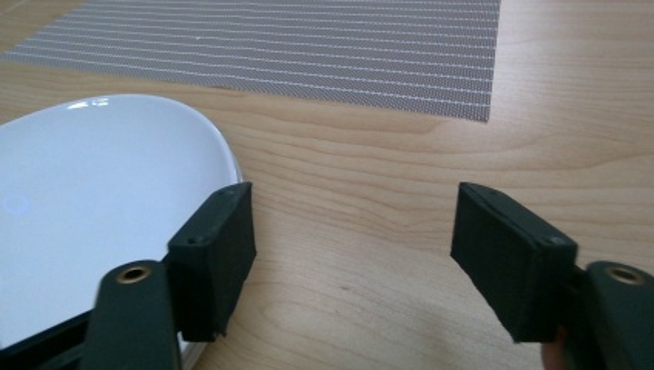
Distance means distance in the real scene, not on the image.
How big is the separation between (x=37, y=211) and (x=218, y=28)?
0.683 feet

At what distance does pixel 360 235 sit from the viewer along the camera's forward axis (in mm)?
156

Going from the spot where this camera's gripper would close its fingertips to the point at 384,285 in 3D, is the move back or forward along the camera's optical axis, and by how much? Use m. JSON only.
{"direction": "forward", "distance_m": 0.028}

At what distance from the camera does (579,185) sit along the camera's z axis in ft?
0.514

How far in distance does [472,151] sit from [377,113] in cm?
6.0

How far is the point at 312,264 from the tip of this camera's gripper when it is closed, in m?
0.050

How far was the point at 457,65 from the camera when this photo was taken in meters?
0.224

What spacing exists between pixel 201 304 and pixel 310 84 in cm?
19.0

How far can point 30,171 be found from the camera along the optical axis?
19.2 centimetres

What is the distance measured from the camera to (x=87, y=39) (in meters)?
0.330

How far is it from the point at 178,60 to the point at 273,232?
197 millimetres

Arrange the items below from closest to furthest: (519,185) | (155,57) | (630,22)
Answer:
1. (519,185)
2. (630,22)
3. (155,57)

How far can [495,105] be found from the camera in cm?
19.6

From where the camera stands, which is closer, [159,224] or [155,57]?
[159,224]

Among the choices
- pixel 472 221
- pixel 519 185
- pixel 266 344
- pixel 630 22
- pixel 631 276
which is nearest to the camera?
pixel 631 276

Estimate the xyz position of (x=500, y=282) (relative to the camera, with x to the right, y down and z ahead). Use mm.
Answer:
(40, 23, 77)

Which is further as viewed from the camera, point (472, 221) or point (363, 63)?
point (363, 63)

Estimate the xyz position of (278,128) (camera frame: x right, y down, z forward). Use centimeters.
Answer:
(-3.0, -3.5, 20.9)

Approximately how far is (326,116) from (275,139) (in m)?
0.035

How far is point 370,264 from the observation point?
0.147 metres

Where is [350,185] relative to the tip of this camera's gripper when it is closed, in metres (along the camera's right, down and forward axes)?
(0.004, -0.006, 0.062)

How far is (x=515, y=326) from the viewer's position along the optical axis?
0.234 ft

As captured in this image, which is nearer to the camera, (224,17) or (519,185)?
(519,185)

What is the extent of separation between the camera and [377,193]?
0.555 feet

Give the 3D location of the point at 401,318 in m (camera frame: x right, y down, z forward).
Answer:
(0.030, 0.052, 0.131)

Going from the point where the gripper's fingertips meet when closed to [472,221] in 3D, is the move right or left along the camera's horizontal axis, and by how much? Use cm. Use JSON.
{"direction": "right", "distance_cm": 3.0}

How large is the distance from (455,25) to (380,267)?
0.677 ft
